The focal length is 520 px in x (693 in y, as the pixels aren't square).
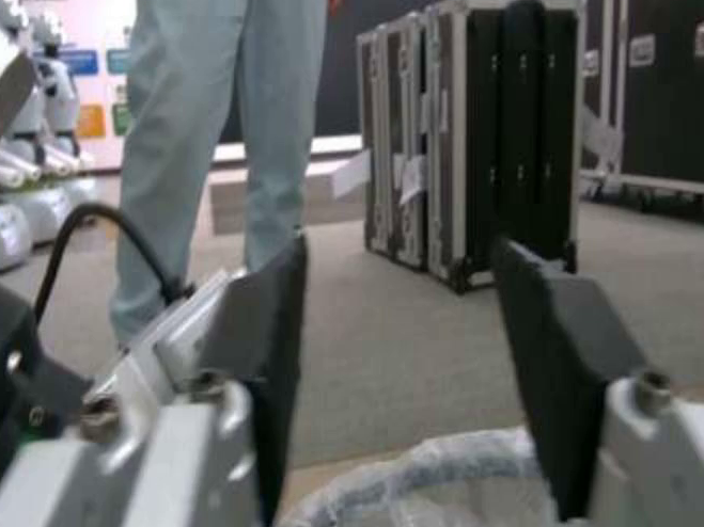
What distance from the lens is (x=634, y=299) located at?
1575 millimetres

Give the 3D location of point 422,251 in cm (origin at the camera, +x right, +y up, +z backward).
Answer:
(26.2, 3.3, -190.4)

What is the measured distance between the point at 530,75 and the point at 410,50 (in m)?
0.405

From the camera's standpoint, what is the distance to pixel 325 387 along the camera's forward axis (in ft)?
4.016

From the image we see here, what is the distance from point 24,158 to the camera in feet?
10.478

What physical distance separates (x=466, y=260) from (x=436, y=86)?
1.429 ft

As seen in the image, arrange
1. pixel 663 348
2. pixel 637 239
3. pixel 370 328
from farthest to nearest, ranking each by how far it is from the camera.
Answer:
pixel 637 239, pixel 370 328, pixel 663 348

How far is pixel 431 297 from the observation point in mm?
1774

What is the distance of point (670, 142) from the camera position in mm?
2385

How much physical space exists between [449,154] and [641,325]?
67.7 centimetres

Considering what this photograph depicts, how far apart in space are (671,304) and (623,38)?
57.97 inches

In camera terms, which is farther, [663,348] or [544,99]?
[544,99]

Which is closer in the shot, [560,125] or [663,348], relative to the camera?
[663,348]

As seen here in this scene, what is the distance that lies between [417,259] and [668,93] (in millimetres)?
1430

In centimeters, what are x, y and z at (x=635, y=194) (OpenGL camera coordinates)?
(159.3, 29.0, -284.4)

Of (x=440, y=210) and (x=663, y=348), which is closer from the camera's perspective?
(x=663, y=348)

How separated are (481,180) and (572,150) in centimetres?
35.0

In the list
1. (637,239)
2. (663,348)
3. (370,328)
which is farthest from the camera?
(637,239)

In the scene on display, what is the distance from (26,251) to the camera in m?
2.718

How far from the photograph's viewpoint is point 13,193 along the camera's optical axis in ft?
9.784

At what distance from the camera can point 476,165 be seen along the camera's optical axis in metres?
1.623

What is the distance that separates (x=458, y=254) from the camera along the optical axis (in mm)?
1675

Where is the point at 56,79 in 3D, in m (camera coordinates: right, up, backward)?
(-2.002, 0.935, -3.524)
